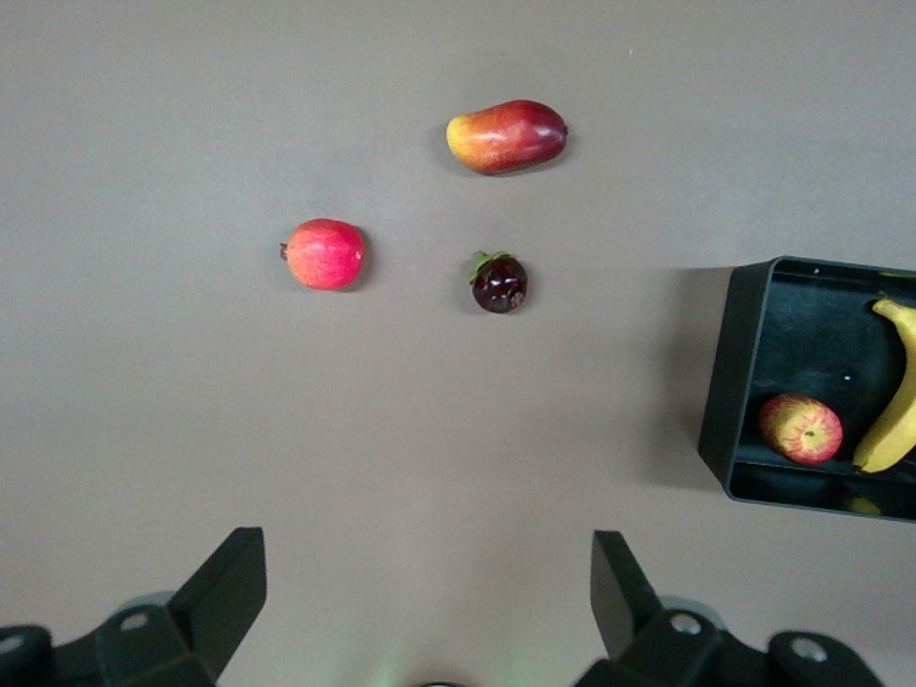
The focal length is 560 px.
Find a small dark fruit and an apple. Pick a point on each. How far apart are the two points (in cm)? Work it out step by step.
Small dark fruit: pixel (501, 278), depth ~ 57.2 cm
Apple: pixel (799, 425), depth ~ 56.9 cm
Difference across the image ~ 34.3 cm
Depth difference = 57.2 - 56.9 = 0.3 cm
Total distance = sqrt(difference across the image**2 + depth difference**2) = sqrt(34.3**2 + 0.3**2) = 34.3 cm
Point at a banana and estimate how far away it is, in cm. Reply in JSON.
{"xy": [889, 440], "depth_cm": 59.4}
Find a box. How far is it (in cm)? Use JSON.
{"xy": [803, 332], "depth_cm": 61.9}
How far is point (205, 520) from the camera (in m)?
0.69
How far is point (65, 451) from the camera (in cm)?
68.1
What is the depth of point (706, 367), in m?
0.63
